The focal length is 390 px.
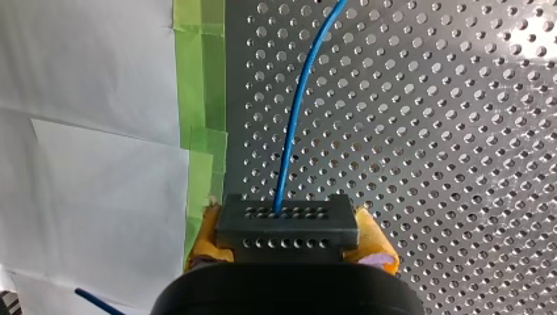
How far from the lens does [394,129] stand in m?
0.376

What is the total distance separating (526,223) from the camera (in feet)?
1.269

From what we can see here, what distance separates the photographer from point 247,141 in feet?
1.336

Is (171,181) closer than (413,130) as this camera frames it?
No

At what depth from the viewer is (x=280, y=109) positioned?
38.9 centimetres

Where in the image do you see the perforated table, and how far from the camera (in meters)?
(445, 131), 0.373 meters

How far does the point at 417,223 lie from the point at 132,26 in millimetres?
346

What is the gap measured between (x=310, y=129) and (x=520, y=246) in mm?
240

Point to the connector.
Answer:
(287,217)

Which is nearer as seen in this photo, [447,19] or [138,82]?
[447,19]

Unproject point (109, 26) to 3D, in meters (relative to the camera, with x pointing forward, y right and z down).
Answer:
(0.393, -0.169, -0.140)

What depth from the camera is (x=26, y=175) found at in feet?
1.614

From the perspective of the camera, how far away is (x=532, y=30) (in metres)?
0.328

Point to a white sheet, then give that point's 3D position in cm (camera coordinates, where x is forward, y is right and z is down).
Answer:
(84,163), at (46.1, -22.7, -0.6)

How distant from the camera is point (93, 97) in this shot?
0.427 metres

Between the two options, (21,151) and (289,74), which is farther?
(21,151)

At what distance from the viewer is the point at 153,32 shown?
1.265 feet

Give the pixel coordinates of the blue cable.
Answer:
[296,112]

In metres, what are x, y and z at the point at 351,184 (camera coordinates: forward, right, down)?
(0.408, 0.074, 0.016)

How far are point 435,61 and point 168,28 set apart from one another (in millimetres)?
249

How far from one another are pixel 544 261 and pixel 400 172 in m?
0.174
